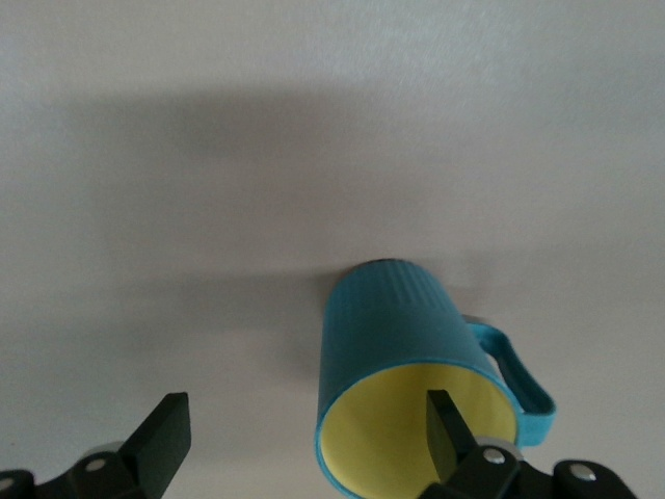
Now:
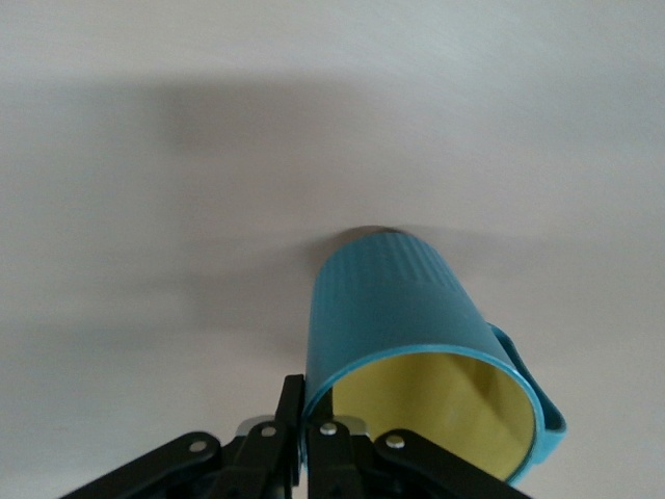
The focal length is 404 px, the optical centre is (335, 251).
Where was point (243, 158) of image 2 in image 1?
[142, 178]
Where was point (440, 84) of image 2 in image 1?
[320, 95]
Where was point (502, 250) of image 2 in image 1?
[407, 251]
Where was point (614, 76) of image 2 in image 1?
[491, 77]
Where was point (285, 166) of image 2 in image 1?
[182, 183]
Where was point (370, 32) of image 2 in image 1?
[245, 50]
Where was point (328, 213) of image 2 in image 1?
[231, 226]
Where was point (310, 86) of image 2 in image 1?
[195, 106]
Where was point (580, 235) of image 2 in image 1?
[483, 233]
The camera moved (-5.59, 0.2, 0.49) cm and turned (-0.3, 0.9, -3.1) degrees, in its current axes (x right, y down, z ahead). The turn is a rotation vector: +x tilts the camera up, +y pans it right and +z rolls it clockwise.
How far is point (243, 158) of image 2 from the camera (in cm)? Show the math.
In image 1: (142, 178)
Lens distortion: small
With the camera's turn undone = (142, 178) rotated by (0.3, -0.9, 3.1) degrees = (138, 165)
Shift in x = 138 - 243 = -105 px
Pixels from centre = 138 - 335 = -197 px
Depth = (focal length * move right - pixels from centre * move ahead) / shift = (404 * (-5.59) - (-197) * 0.49) / (-105) = (-2258.36 - (-96.53)) / (-105) = -2161.83 / (-105) = 20.6 cm
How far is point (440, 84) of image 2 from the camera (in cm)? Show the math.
In image 1: (320, 95)
Lens distortion: small
With the camera's turn undone = (320, 95) rotated by (0.3, -0.9, 3.1) degrees = (322, 92)
Shift in x = 322 - 440 = -118 px
Pixels from centre = 322 - 335 = -13 px
Depth = (focal length * move right - pixels from centre * move ahead) / shift = (404 * (-5.59) - (-13) * 0.49) / (-118) = (-2258.36 - (-6.37)) / (-118) = -2251.99 / (-118) = 19.1 cm
